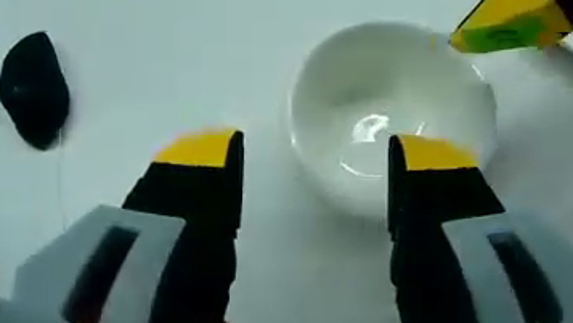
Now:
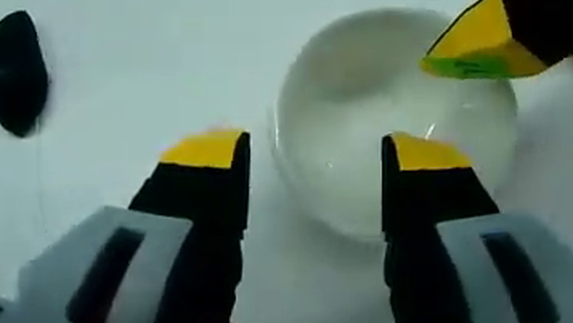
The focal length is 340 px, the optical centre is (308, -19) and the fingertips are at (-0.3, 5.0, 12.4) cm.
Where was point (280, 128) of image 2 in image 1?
[295, 131]
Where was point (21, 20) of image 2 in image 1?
[41, 40]
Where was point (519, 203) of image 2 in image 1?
[516, 201]
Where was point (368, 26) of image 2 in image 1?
[365, 37]
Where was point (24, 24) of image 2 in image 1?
[44, 45]
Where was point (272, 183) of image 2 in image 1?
[283, 182]
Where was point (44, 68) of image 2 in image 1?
[65, 85]
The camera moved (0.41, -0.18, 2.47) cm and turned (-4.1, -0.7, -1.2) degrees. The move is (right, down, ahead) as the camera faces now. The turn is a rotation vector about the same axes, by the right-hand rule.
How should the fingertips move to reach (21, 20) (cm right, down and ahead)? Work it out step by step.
In image 1: (41, 40)
Lens distortion: too large to triangulate
Depth by eye ≈ 19.6 cm
Right of the camera ≈ -22.7 cm
Down from the camera ≈ 3.0 cm
From the fingertips = (right, down, depth) - fingertips = (-22.7, 3.0, 19.6) - (-0.3, 5.0, 12.4) = (-22.4, -2.0, 7.2) cm
Between the fingers? no
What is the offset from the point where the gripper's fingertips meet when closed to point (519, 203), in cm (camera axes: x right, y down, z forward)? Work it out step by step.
In image 1: (516, 201)
Lens distortion: too large to triangulate
Depth by eye ≈ 13.5 cm
Right of the camera ≈ 12.1 cm
Down from the camera ≈ 12.6 cm
From the fingertips = (right, down, depth) - fingertips = (12.1, 12.6, 13.5) - (-0.3, 5.0, 12.4) = (12.4, 7.6, 1.1) cm
Between the fingers? no
